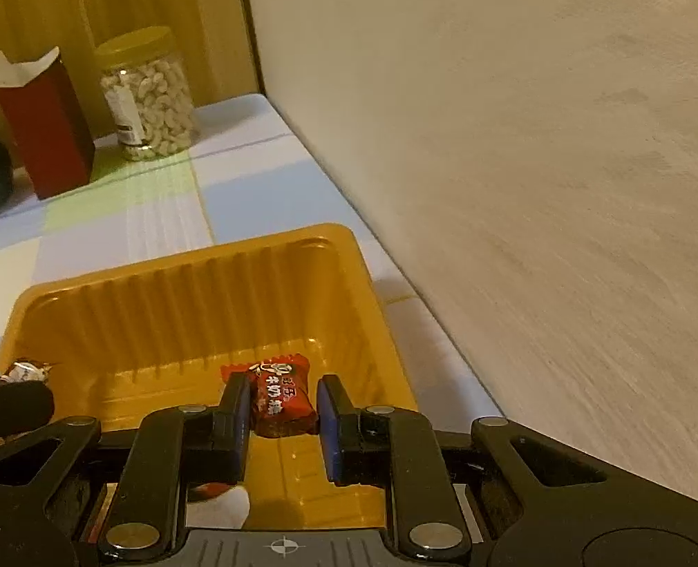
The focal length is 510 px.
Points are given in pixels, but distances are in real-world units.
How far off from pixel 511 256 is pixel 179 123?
434mm

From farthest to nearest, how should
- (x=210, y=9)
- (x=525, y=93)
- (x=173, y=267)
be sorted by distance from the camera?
1. (x=210, y=9)
2. (x=173, y=267)
3. (x=525, y=93)

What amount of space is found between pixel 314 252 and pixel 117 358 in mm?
142

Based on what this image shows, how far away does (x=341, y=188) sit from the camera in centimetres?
46.0

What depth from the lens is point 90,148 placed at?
0.54 m

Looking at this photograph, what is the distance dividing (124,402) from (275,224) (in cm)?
19.8

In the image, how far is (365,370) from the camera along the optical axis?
239 mm

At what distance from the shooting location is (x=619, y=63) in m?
0.13

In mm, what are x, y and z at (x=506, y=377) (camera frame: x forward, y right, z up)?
(259, 83, -49)

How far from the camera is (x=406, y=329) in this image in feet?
1.08

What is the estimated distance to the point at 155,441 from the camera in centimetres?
7.8

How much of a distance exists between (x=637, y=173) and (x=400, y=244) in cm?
22.8

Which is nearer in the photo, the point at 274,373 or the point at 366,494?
the point at 274,373

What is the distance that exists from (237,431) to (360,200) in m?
0.34

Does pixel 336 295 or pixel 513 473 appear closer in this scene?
pixel 513 473

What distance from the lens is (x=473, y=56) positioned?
20.0 cm

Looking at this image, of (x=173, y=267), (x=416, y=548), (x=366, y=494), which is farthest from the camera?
(x=173, y=267)

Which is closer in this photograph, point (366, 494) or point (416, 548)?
point (416, 548)

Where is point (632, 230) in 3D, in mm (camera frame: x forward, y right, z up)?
(148, 92, 16)

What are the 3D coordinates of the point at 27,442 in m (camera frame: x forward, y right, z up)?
(0.074, -0.054, -0.028)

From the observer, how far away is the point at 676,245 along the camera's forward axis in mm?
131

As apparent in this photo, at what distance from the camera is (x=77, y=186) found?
512mm

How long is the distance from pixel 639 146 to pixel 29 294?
12.56 inches
